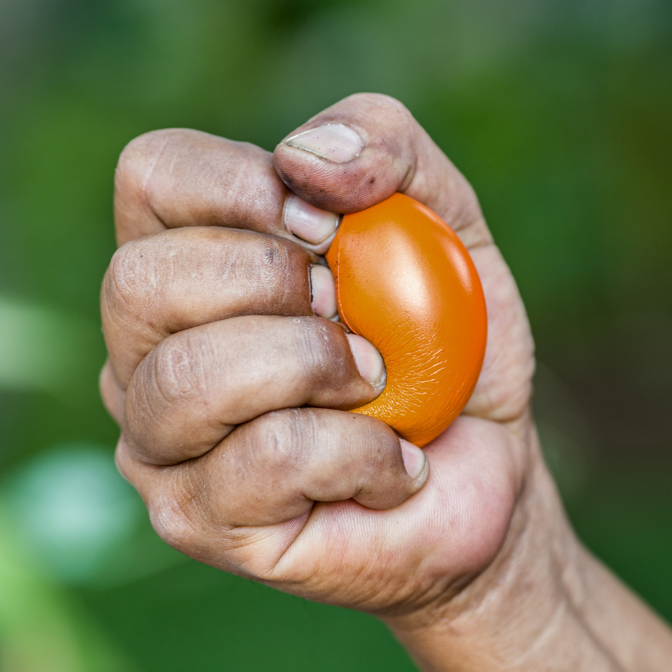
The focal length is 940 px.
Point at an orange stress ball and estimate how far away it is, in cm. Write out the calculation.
Position in the image: (411, 312)
Edge pixels: (385, 201), (442, 431)
Size in the image = sqrt((442 - 385)^2 + (431 - 201)^2) = 237 px
Real size: about 5.6 cm
Distance from the camera = focal length * real size / size in the image = 940 * 5.6 / 237 = 22.2 cm
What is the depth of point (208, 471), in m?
0.217
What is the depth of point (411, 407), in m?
0.226
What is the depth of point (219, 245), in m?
0.221
